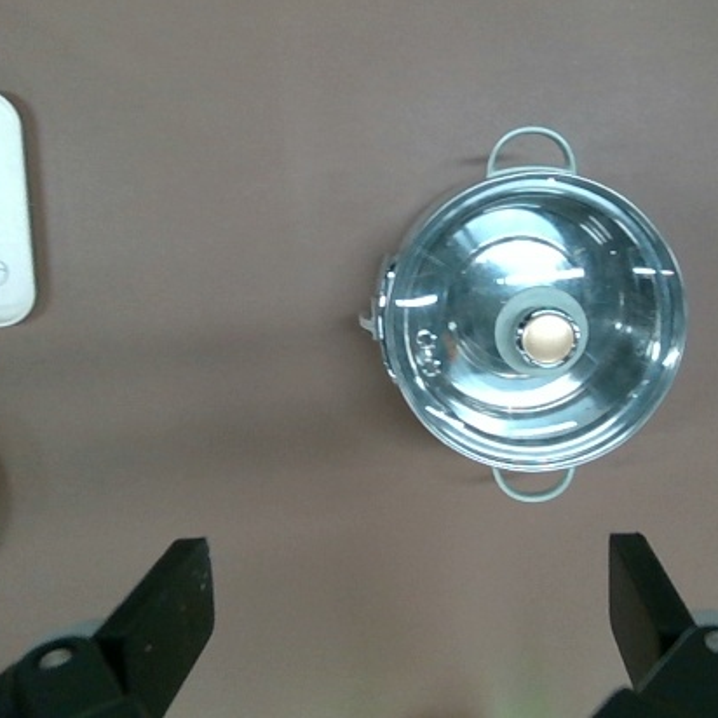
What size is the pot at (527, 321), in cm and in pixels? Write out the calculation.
Actual size ≈ 24.3 cm
Opposite edges: (426, 212), (640, 425)
Size in pixels = √((640 - 426)² + (425 - 212)²) = 302 px
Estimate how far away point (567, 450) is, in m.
0.554
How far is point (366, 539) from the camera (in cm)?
68.5
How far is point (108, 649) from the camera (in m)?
0.113
